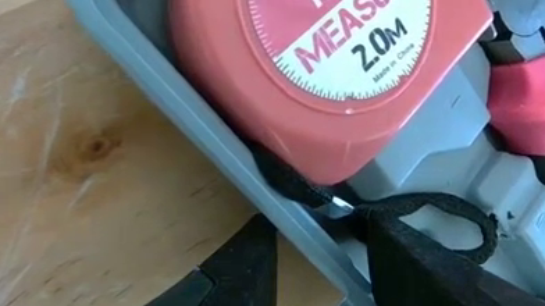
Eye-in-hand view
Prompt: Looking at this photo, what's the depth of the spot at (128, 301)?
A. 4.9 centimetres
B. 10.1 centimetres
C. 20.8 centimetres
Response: B. 10.1 centimetres

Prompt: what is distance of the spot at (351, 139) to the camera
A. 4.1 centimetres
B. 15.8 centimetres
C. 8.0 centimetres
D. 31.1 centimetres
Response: C. 8.0 centimetres

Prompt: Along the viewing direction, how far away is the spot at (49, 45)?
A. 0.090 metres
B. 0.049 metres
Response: A. 0.090 metres

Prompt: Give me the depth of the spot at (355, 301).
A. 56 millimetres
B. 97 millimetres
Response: B. 97 millimetres

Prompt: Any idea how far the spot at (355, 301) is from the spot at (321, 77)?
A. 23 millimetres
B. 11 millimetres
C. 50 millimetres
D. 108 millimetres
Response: C. 50 millimetres

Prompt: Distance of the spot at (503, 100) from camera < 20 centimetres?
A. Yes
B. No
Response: A. Yes

